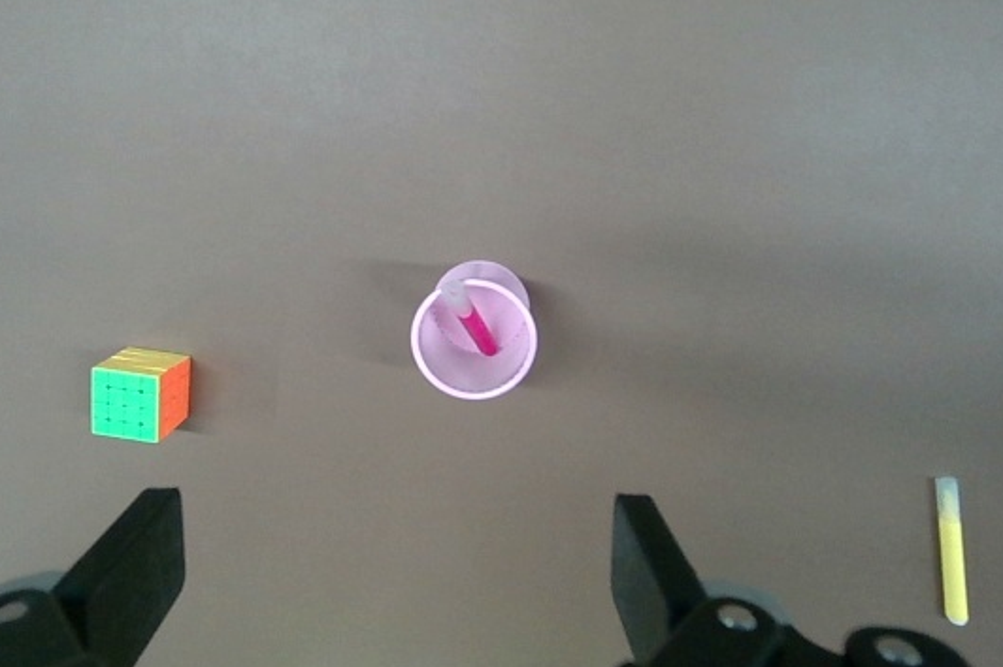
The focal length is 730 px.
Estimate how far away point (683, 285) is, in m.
0.601
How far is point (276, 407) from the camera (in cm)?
65.8
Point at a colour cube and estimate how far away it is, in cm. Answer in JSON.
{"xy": [140, 387], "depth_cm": 60.4}
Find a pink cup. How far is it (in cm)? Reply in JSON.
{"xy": [449, 358], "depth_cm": 59.1}
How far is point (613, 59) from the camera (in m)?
0.576
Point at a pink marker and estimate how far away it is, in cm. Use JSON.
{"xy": [453, 291], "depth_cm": 52.0}
